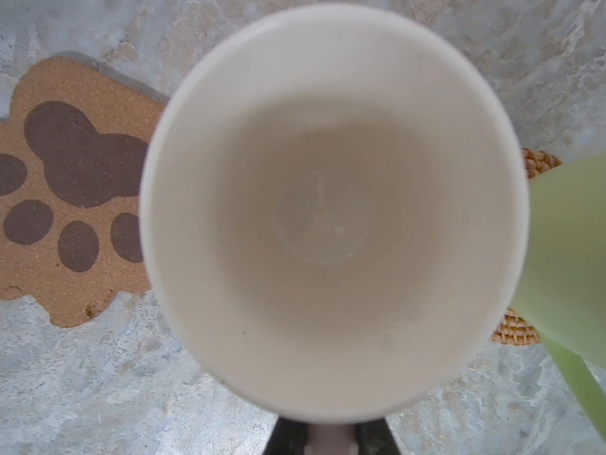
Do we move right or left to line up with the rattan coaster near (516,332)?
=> Right.
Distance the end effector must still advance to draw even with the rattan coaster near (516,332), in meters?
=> 0.074 meters.
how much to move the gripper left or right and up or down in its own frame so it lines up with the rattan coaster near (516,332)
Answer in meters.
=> Right by 0.112 meters, down by 0.048 meters.
